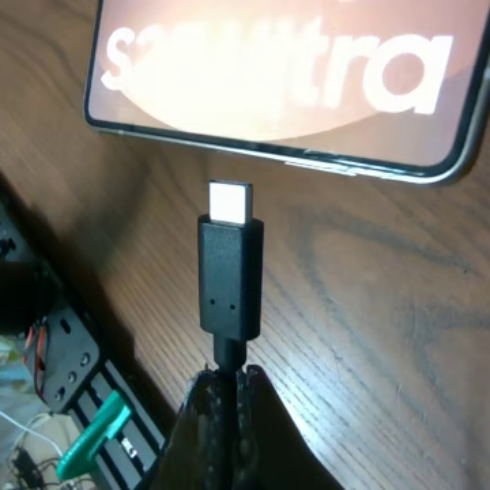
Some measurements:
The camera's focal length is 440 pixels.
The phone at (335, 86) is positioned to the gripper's right.
